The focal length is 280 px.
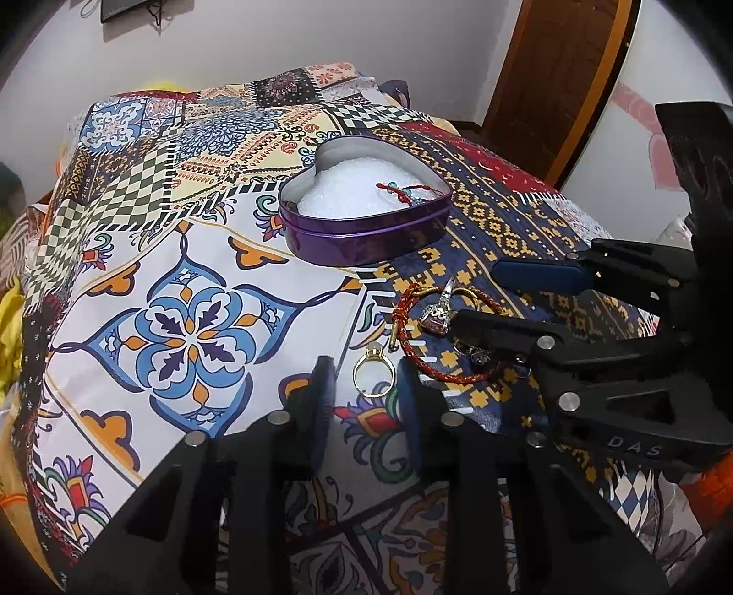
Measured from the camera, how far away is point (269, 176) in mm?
196

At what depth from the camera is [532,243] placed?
0.176m

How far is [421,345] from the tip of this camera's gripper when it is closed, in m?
0.028

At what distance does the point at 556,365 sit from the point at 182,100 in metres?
0.736

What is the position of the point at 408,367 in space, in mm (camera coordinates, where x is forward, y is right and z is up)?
(111, 16, -29)

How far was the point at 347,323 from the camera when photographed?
13.8cm

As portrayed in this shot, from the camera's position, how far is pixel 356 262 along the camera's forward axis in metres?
0.159

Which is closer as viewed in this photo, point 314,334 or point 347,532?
point 347,532

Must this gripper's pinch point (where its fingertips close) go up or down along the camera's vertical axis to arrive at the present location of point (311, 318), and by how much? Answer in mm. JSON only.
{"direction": "up", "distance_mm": 23}

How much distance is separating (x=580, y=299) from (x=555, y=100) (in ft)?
5.956

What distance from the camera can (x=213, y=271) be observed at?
0.146m

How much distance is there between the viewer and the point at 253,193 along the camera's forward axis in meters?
0.183

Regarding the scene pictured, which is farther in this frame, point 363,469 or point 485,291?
point 485,291

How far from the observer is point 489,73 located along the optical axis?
142.0cm

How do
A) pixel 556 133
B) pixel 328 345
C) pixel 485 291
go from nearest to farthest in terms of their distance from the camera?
1. pixel 328 345
2. pixel 485 291
3. pixel 556 133

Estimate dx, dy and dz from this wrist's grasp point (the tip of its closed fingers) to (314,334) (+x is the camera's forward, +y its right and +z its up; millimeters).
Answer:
(2, -25, 16)

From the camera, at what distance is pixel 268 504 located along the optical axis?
0.046 metres

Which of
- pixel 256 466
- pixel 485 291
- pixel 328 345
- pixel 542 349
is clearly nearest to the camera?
pixel 256 466

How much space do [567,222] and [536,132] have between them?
1.744m

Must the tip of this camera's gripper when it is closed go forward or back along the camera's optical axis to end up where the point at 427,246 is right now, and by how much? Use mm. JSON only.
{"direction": "forward", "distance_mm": 40}

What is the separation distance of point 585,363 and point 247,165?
242 mm

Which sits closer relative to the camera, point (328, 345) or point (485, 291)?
point (328, 345)

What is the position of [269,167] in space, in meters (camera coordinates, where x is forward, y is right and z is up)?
(0.200, -0.079, 0.102)

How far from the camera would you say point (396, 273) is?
0.157 meters

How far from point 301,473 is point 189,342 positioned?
0.087m

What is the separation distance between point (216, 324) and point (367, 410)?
3.24 inches

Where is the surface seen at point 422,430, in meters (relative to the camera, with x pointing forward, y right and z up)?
(0.074, 0.016, -0.039)
